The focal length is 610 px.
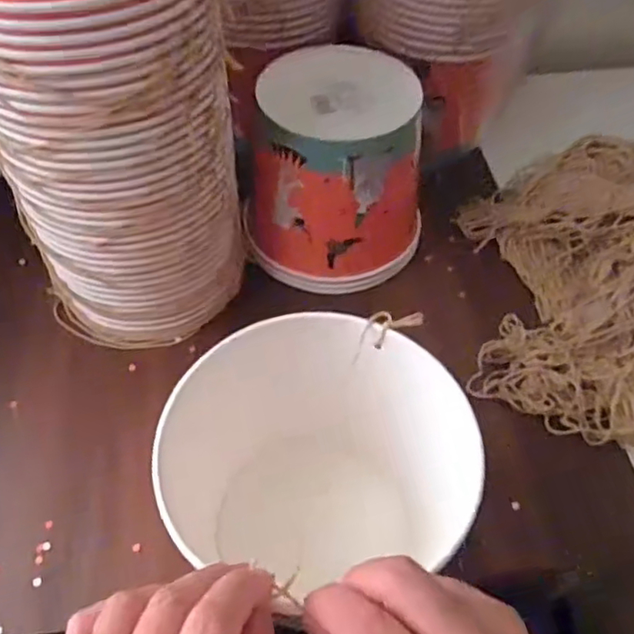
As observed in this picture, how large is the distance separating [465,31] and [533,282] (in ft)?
0.73

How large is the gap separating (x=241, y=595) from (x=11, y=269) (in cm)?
44.6

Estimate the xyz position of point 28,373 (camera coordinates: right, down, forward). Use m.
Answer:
(-0.236, 0.046, 0.490)

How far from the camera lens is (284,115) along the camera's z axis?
47.7 centimetres

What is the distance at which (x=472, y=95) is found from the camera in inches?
24.13

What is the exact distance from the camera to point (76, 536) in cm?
41.2

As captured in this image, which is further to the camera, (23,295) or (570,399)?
(23,295)

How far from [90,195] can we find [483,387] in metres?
0.32

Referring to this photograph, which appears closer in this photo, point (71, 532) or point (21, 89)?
point (21, 89)

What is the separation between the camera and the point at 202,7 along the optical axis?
35.0cm

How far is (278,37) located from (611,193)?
31.7 cm

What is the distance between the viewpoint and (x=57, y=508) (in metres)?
0.42

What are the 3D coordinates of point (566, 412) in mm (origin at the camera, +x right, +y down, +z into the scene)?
(187, 72, 464)

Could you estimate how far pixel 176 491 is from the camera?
38.0cm

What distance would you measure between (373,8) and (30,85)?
1.034 ft

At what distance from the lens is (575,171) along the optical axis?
1.843 ft

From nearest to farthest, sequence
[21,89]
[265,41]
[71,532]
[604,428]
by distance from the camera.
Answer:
1. [21,89]
2. [71,532]
3. [604,428]
4. [265,41]

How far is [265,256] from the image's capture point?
1.778ft

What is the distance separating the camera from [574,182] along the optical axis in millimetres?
557

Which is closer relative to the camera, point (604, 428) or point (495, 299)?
point (604, 428)

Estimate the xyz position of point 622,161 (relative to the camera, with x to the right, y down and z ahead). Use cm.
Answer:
(27.4, -14.0, 56.1)

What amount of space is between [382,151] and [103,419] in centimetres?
29.5

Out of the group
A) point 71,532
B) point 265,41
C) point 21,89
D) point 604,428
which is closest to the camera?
point 21,89
